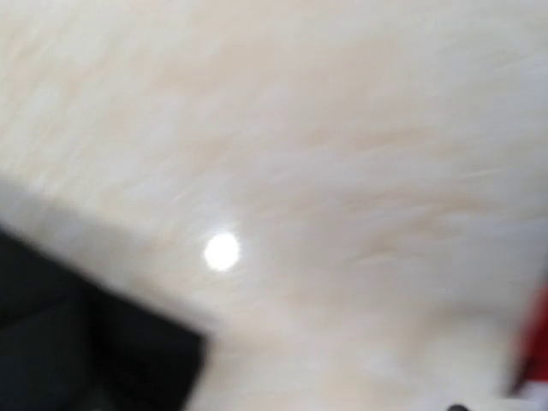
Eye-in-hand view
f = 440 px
Is pixel <539, 310> nearer than 0.1 meters to the camera or not? Write 1 for yes and 0 for no.
Answer:
0
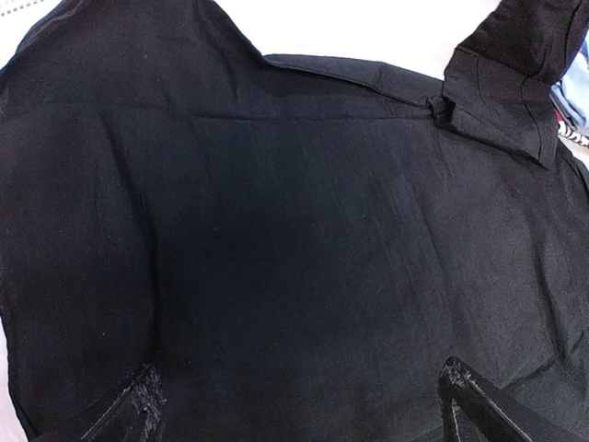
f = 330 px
Is pixel <17, 258> nearer than 0.4 meters to the camera or not? Write 1 for yes and 0 for no.
Answer:
1
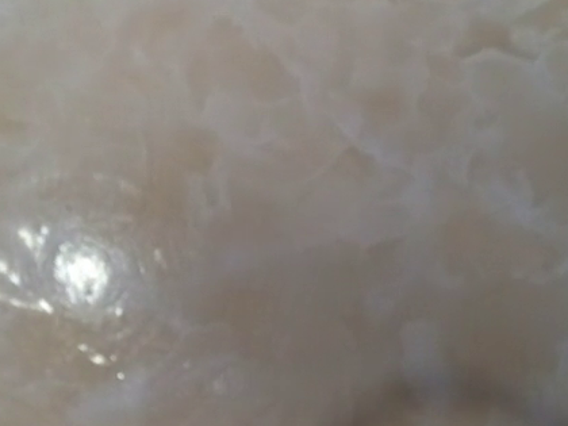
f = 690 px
Is pixel <388, 92> nearer than 0.14 meters to the camera or not? Write 1 for yes and 0 for no.
Answer:
0
